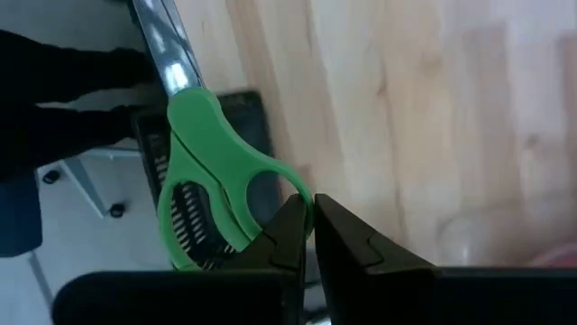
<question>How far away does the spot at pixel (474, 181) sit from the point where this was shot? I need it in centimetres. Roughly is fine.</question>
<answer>It's roughly 24 cm from the lens.</answer>
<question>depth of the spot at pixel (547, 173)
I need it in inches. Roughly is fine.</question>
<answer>9 in from the camera.</answer>
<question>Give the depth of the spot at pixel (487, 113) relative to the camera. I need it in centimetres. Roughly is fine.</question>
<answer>I'd say 23 cm.</answer>
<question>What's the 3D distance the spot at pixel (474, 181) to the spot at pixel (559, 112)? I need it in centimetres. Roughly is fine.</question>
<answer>7 cm or so.</answer>
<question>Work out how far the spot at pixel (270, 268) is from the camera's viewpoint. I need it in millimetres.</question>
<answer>Its depth is about 59 mm.</answer>
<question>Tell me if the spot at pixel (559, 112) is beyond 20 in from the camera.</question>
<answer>No.</answer>
